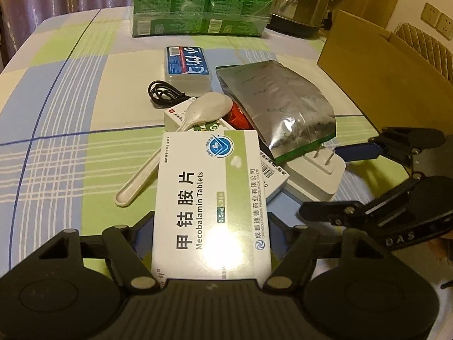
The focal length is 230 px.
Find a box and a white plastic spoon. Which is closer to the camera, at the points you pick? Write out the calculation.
Box: pixel (210, 223), depth ≈ 13.5 cm
White plastic spoon: pixel (211, 106), depth ≈ 21.9 cm
Depths: 13.5 < 21.9
Closer to the camera: box
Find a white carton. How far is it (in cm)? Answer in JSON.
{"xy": [276, 176], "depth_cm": 18.7}
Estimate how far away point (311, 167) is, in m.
0.199
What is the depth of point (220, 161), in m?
0.155
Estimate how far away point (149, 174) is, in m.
0.196
